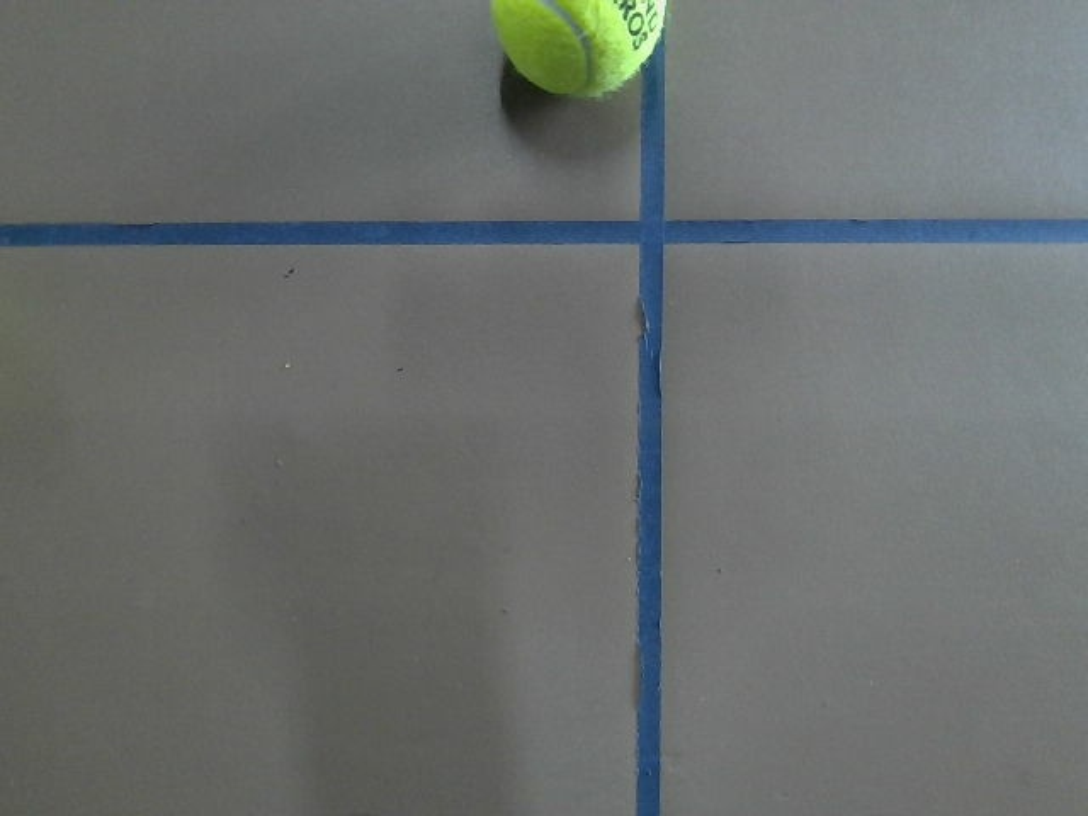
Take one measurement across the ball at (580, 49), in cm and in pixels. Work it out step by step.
Physical span ≈ 5.9 cm
Opposite edges: (502, 49), (653, 49)
Span in the image = 653 - 502 = 151 px
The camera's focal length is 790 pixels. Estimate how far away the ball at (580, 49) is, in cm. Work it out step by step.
Distance from the camera = focal length × physical span / span in the image = 790 × 5.9 / 151 = 30.9 cm
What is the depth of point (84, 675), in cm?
35.1
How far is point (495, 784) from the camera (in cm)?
34.5
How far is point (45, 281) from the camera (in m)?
0.35
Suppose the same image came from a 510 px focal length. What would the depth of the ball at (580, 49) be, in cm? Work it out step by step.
Distance from the camera = focal length × physical span / span in the image = 510 × 5.9 / 151 = 19.9 cm
